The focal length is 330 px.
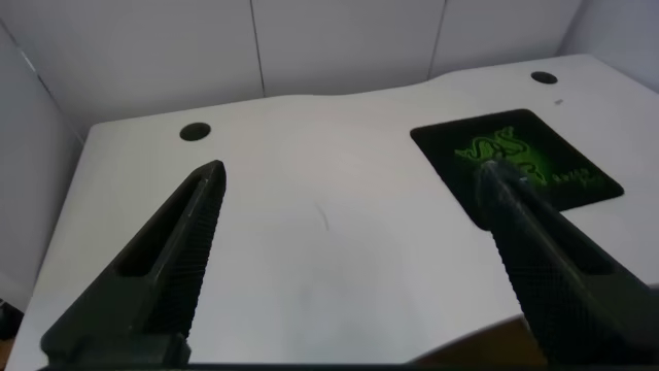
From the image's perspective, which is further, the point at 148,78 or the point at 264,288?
the point at 148,78

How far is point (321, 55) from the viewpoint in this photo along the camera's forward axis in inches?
28.35

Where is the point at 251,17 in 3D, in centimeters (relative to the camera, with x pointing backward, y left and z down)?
(-63.8, 13.8, -32.2)

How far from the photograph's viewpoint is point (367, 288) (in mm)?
420

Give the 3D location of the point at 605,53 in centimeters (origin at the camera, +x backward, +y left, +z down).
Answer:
(-81.8, -70.3, -32.6)

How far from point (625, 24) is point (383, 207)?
77.6cm

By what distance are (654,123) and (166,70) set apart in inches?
38.52

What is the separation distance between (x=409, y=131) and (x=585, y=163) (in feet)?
1.012

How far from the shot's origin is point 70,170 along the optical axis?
1.979 ft

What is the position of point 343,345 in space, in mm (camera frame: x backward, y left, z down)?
(-371, -23, 181)

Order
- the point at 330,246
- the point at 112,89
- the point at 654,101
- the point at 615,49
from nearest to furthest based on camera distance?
the point at 330,246, the point at 112,89, the point at 654,101, the point at 615,49

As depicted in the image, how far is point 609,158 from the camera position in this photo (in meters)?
0.587

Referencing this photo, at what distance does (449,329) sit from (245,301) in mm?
244

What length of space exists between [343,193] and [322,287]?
0.163m

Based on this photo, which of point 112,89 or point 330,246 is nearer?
point 330,246

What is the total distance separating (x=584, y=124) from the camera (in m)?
0.657

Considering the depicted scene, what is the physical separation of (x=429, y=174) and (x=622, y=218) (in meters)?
0.287

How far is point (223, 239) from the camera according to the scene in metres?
0.471

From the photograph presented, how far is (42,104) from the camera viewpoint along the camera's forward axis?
22.74 inches

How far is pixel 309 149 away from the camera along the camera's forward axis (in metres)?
0.604

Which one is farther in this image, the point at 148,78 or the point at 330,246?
the point at 148,78

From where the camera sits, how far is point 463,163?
57.8 cm

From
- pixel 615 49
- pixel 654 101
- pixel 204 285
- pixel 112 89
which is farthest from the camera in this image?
pixel 615 49
